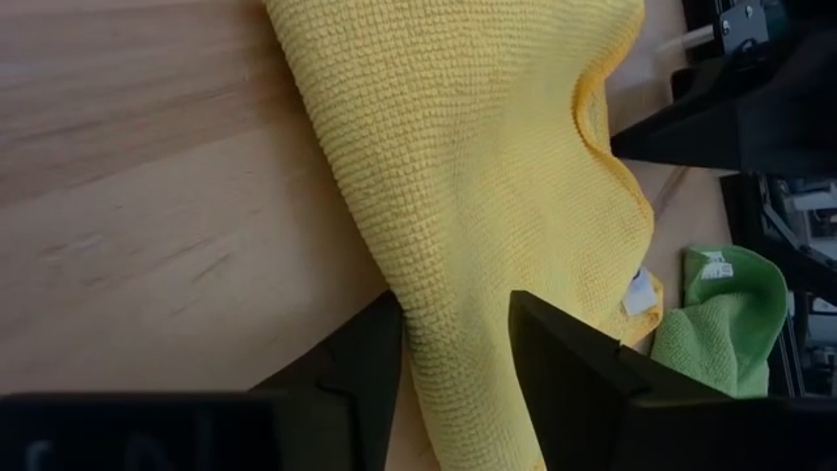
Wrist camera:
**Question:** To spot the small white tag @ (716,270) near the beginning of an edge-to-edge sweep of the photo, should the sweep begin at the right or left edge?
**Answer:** Right

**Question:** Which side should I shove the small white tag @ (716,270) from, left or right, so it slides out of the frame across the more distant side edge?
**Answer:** Right

